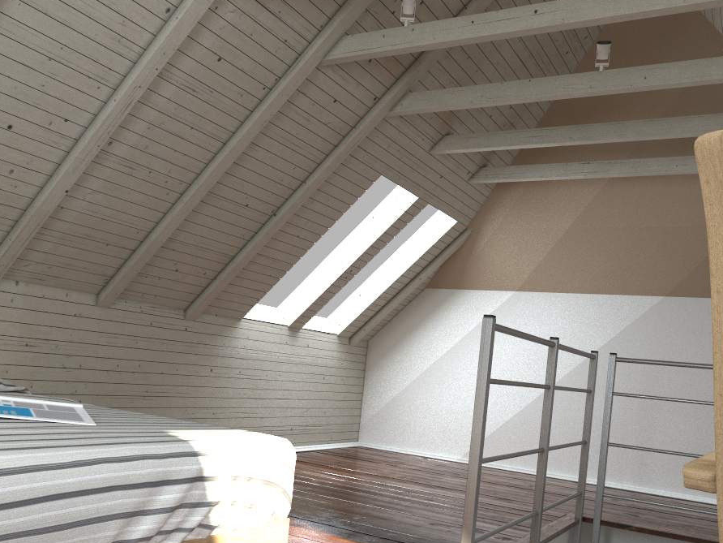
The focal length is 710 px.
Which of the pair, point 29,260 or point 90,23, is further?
point 29,260

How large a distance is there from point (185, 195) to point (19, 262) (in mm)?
753

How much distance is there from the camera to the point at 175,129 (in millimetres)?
2962

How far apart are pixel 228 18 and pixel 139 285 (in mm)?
1438

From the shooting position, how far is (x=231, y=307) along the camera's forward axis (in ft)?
13.8

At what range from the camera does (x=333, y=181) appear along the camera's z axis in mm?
3836

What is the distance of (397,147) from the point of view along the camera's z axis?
3.93 metres

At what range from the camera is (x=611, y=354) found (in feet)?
11.5

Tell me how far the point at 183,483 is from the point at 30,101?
1759 mm

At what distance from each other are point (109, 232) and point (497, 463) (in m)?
3.22

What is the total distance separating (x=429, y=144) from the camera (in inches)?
161

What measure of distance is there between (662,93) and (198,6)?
2.79 m

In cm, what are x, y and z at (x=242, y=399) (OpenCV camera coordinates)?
(-74, 80, 439)

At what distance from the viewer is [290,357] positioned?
15.8ft

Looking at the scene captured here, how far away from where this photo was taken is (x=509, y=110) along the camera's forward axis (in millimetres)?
4292

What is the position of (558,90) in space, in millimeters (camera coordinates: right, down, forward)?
(848, -768, 3184)

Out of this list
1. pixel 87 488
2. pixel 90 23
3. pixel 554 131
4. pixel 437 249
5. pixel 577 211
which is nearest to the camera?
pixel 87 488

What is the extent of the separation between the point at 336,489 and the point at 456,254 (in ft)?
7.57

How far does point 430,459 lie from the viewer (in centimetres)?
517

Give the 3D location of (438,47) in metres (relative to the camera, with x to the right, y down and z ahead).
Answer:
(0.30, -0.85, 2.86)

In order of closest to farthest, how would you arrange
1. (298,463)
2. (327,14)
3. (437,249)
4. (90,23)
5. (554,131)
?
(90,23), (327,14), (554,131), (298,463), (437,249)

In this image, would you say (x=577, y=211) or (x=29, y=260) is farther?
(x=577, y=211)

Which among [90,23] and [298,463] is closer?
[90,23]
